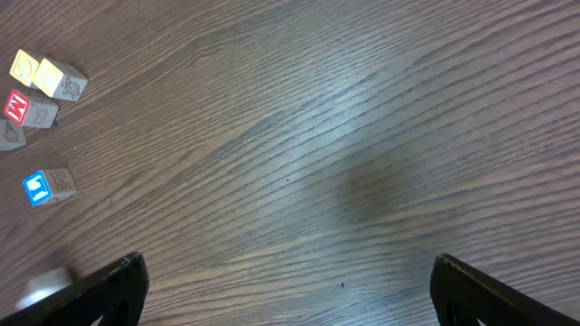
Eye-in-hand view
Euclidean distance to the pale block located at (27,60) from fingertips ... 14.5 in
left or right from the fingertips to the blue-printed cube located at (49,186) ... Left
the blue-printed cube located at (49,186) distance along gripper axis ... 7.7 in
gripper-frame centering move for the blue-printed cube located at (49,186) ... Left 9.9 in; down 3.1 in
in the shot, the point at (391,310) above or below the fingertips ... Below
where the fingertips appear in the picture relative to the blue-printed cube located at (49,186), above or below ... Below
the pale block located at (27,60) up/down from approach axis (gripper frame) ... Up 1.6 in
